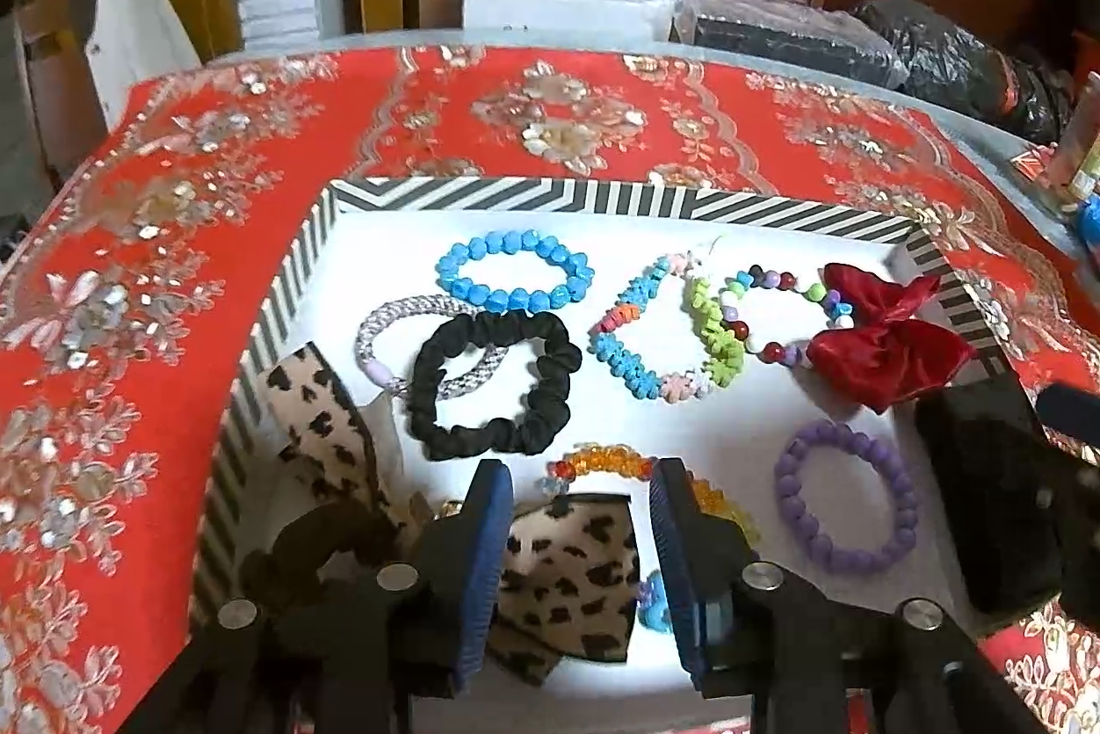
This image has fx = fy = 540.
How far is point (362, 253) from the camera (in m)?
0.25
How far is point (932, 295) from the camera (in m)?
0.25
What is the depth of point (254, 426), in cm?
16.4
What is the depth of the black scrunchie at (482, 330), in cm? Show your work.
Actual size ≈ 6.2 cm
Opposite edges: (408, 389), (570, 380)
Size in the image = √((570 - 408)² + (389 - 380)²) = 162 px
Distance from the camera = focal length × actual size / size in the image = 540 × 6.2 / 162 = 20.7 cm
